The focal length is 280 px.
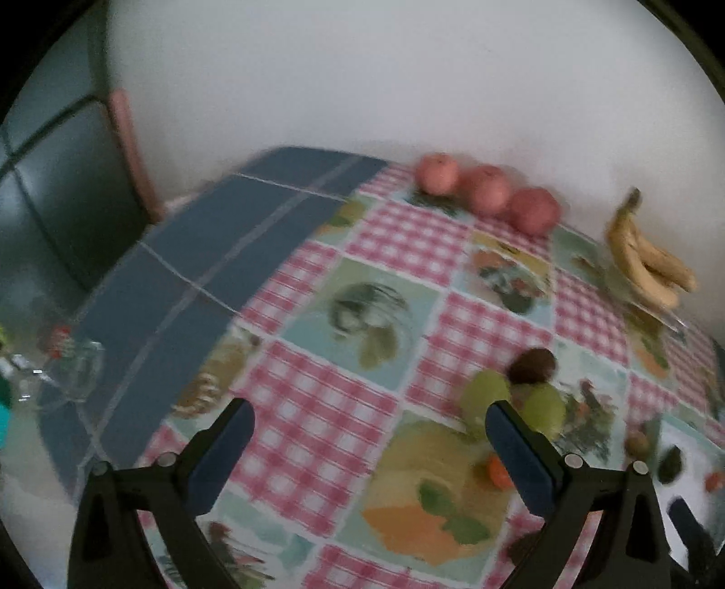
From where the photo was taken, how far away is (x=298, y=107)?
445mm

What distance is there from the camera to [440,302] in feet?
0.882

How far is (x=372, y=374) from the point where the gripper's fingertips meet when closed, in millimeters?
97

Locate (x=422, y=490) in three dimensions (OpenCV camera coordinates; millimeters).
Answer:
(40, 126, 173)

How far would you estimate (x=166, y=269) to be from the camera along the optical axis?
0.970 ft

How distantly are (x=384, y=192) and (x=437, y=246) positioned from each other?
0.453 ft

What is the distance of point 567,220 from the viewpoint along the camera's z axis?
1.213ft

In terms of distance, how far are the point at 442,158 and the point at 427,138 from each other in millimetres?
90

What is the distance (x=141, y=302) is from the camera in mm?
264

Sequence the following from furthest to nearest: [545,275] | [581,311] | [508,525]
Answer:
1. [545,275]
2. [581,311]
3. [508,525]

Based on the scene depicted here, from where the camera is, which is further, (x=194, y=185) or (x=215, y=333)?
(x=194, y=185)

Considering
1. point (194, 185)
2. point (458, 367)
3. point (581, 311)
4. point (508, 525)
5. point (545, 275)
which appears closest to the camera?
point (508, 525)

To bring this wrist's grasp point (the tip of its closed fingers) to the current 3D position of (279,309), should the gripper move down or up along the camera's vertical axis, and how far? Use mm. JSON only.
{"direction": "up", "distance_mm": 43}

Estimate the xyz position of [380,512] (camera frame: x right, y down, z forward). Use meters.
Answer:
(0.009, 0.138, 0.163)

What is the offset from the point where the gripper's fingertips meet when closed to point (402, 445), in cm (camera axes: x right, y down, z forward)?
(2.7, 6.1, 6.3)

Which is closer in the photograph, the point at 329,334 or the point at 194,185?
the point at 329,334

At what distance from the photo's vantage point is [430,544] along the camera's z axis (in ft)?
0.483

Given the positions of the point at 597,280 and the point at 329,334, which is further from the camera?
the point at 597,280

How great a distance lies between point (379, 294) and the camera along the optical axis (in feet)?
0.899

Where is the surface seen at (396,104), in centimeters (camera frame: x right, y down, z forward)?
(5.0, -37.0, 37.7)

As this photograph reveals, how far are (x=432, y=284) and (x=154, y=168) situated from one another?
129.5 cm

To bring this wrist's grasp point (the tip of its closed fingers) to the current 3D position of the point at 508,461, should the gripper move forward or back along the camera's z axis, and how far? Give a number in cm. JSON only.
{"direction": "back", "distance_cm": 4.8}

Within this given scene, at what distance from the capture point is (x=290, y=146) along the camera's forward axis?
0.522 meters

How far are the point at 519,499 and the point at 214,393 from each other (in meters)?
0.271

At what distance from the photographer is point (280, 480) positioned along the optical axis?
17.4 centimetres

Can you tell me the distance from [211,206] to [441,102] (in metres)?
0.415

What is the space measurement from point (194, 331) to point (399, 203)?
30.8cm
